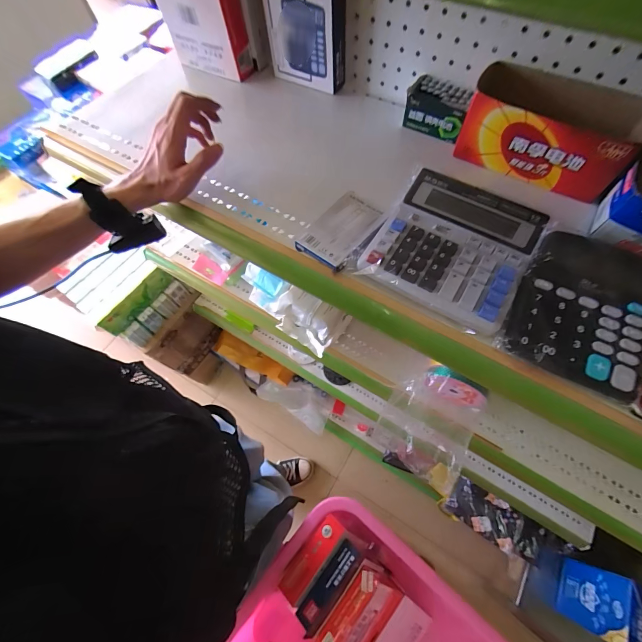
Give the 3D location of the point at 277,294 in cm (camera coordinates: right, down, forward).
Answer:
(-8.3, -5.1, 60.9)

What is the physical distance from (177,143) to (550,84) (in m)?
0.469

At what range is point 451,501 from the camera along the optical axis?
0.965 meters

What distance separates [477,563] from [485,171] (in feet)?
3.952

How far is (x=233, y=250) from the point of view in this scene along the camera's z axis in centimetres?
42.9

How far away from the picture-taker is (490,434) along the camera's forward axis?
540mm

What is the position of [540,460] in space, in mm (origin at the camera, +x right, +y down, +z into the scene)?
(367, 234, 518)

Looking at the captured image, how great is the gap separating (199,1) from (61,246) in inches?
18.14

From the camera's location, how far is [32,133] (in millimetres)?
1564

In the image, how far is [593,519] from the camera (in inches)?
19.45

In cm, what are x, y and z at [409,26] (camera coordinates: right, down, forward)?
(12.4, -41.0, 43.6)

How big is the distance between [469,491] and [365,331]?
0.699m

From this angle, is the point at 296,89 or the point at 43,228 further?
the point at 296,89

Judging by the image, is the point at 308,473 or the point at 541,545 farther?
the point at 308,473

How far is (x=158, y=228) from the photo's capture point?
44.2cm

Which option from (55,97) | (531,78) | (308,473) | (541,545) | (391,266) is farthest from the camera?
(55,97)

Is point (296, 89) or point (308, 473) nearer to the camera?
point (296, 89)

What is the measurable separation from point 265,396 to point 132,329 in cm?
56.0

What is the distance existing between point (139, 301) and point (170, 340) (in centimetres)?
17.7

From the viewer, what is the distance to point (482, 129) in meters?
0.394

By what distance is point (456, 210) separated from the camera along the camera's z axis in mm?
364

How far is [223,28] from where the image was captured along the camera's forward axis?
21.24 inches

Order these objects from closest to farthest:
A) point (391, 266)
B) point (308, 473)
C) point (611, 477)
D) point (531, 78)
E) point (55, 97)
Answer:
point (391, 266), point (531, 78), point (611, 477), point (308, 473), point (55, 97)
